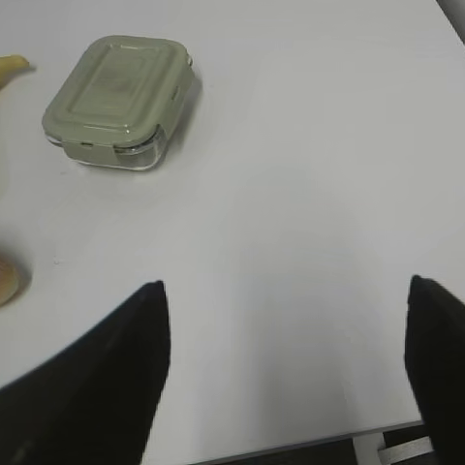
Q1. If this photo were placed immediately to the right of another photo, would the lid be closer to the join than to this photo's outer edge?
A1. Yes.

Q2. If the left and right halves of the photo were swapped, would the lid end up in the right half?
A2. Yes.

